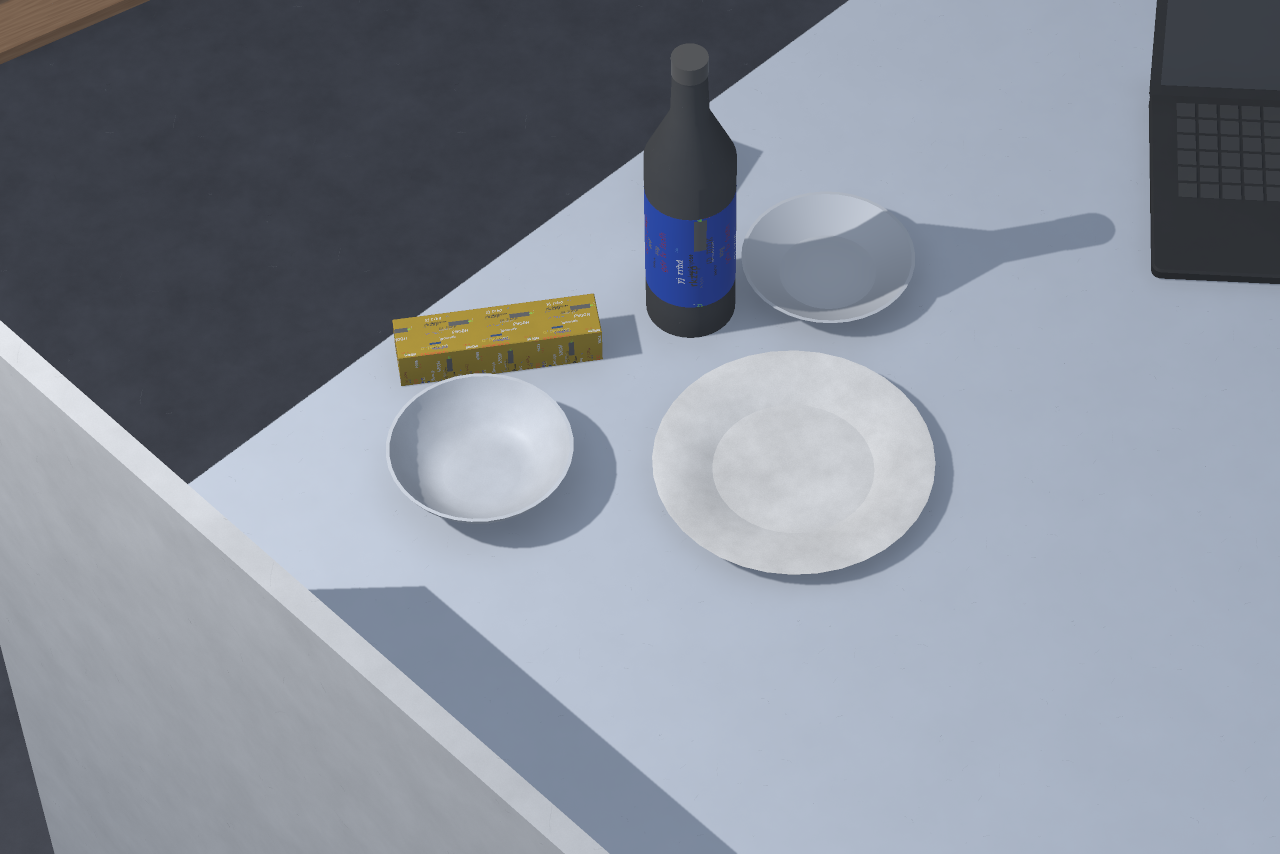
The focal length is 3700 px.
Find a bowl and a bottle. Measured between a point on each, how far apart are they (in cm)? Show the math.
Bowl: pixel (479, 448), depth ≈ 305.3 cm
Bottle: pixel (690, 208), depth ≈ 299.9 cm
Offset across the image ≈ 26.1 cm
Depth offset = 305.3 − 299.9 = 5.4 cm
Total distance = √(offset across the image² + depth offset²) = √(26.1² + 5.4²) = 26.7 cm
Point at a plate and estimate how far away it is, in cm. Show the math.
Location: (828, 257)
Opposite edges: (741, 257), (914, 257)
Apparent span = 914 − 741 = 173 px
True span ≈ 14.7 cm
Depth = focal length × true span ÷ apparent span = 3700 × 14.7 ÷ 173 = 314.4 cm
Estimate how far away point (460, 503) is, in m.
3.017
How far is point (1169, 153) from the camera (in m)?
3.234
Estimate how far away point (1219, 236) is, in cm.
317.4
